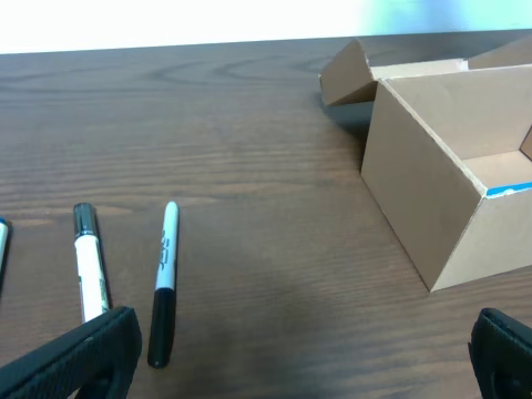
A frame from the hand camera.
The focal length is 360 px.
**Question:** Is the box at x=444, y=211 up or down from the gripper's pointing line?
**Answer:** In the tool frame, the vertical direction toward the box at x=444, y=211 is down.

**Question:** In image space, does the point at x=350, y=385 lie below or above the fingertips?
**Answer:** The point at x=350, y=385 appears below the fingertips in the frame.

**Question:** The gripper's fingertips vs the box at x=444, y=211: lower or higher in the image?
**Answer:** In the image, the gripper's fingertips appear lower than the box at x=444, y=211.

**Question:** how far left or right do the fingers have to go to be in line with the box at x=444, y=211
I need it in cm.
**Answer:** For the fingers to line up with the box at x=444, y=211, the hand should shift 9.2 cm right.

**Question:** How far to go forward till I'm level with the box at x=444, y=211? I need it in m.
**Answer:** The box at x=444, y=211 lies ahead of the gripper tips, along the gripper axis, by 0.133 m.

